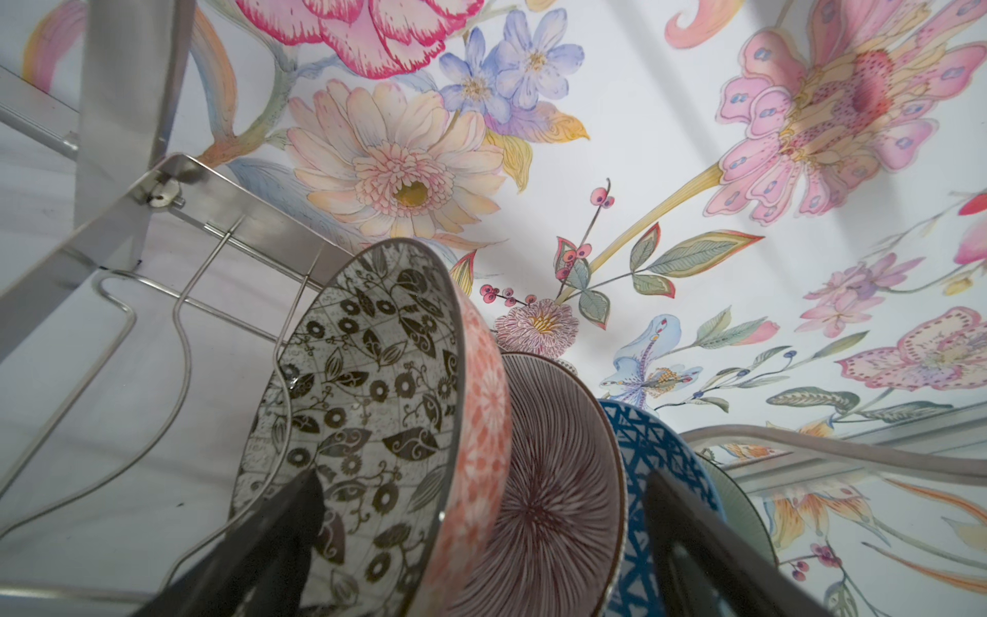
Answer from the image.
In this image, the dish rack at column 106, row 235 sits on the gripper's left.
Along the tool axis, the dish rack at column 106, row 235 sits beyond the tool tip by 2 in.
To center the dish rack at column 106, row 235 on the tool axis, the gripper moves 5 in left and 2 in up.
